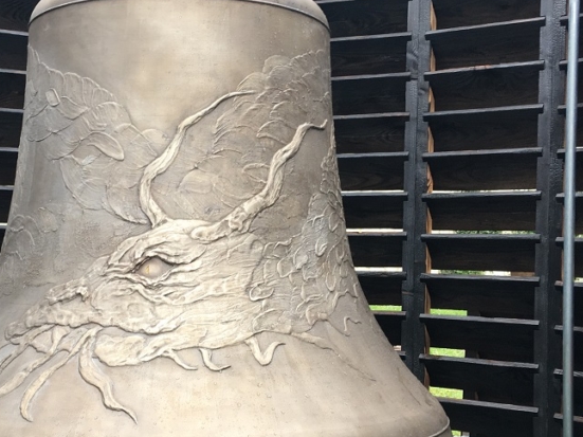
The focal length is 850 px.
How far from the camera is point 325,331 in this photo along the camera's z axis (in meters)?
1.79

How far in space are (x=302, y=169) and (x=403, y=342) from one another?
1989mm

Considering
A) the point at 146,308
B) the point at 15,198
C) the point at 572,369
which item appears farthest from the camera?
the point at 572,369

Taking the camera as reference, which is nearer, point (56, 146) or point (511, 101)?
point (56, 146)

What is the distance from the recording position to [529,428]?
3642 mm

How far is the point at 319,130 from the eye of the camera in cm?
200

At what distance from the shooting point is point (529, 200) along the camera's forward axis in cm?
363

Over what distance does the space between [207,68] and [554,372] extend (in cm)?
228

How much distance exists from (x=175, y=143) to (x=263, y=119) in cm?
21

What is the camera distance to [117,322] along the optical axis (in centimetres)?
165

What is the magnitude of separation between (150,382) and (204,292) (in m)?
0.22

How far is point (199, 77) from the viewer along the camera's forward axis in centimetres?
181

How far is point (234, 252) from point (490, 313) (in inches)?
103

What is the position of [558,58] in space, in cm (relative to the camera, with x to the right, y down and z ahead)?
(106, -64, 358)

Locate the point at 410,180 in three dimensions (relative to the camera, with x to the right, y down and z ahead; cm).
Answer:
(50, -16, 376)

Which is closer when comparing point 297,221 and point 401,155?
point 297,221

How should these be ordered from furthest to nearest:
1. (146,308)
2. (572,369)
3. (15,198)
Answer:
(572,369), (15,198), (146,308)

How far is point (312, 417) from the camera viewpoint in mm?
1578

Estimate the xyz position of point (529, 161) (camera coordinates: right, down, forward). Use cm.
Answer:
(98, -23, 368)

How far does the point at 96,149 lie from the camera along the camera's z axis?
1803 mm

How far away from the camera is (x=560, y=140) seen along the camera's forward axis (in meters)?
3.55

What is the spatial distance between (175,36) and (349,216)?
221 centimetres
